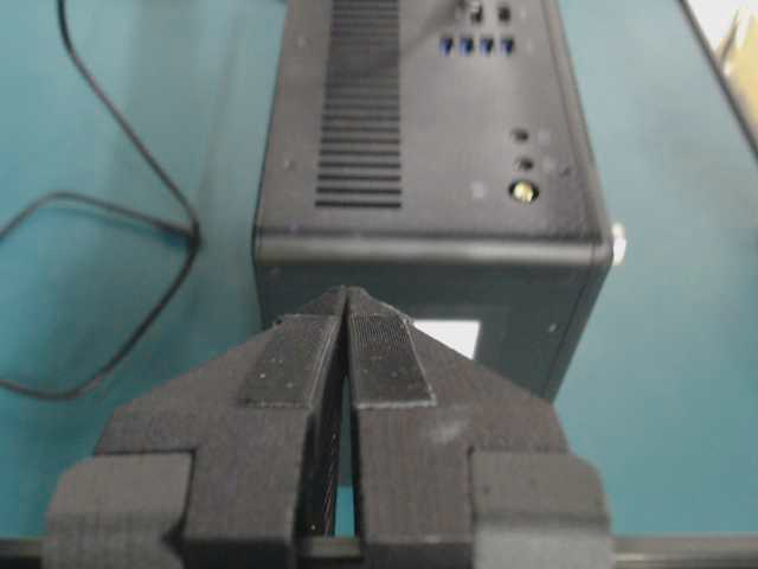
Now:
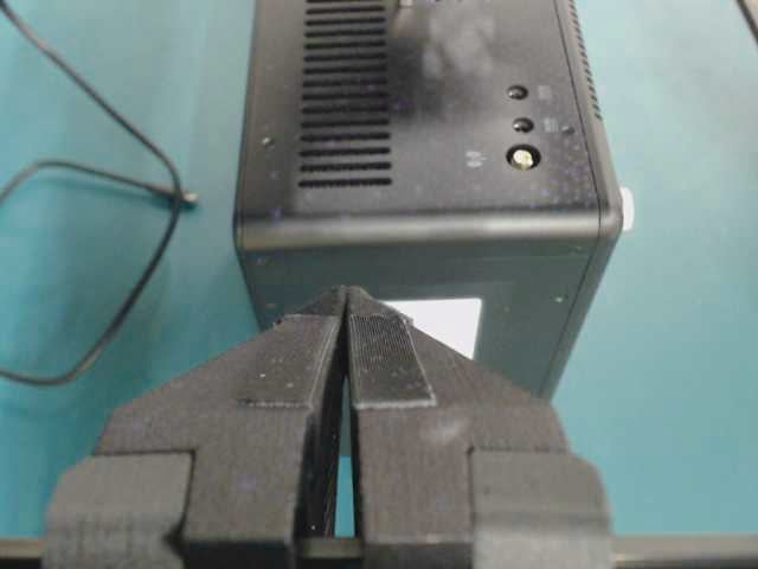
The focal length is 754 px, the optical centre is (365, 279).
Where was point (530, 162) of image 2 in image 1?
[529, 197]
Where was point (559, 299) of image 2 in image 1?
[552, 327]
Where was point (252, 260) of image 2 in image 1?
[267, 271]
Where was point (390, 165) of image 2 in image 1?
[400, 191]
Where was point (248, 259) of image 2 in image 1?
[263, 270]
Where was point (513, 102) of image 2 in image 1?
[515, 143]
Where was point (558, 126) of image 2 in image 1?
[556, 167]
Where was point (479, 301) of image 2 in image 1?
[478, 323]
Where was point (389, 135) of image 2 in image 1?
[400, 165]
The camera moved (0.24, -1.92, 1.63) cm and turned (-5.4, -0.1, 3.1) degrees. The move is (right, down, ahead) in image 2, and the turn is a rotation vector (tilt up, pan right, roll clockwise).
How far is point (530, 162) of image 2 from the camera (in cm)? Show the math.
In image 1: (529, 197)
Lens distortion: small
With the camera's turn undone = (529, 197) rotated by (5.4, 0.1, -3.1) degrees = (526, 115)
Parallax in y = 115 − 162 = -47 px
Pixels from centre = 115 − 279 = -164 px
Depth = (focal length × move down − pixels from centre × move ahead) / parallax = (754 × (-1.92) − (-164) × 1.63) / (-47) = (-1447.68 − (-267.32)) / (-47) = -1180.36 / (-47) = 25.1 cm
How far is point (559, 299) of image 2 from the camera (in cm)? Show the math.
In image 1: (552, 327)
Lens distortion: small
With the camera's turn undone = (552, 327) rotated by (5.4, 0.1, -3.1) degrees = (554, 246)
Parallax in y = 246 − 299 = -53 px
Pixels from centre = 246 − 279 = -33 px
Depth = (focal length × move down − pixels from centre × move ahead) / parallax = (754 × (-1.92) − (-33) × 1.63) / (-53) = (-1447.68 − (-53.79)) / (-53) = -1393.89 / (-53) = 26.3 cm
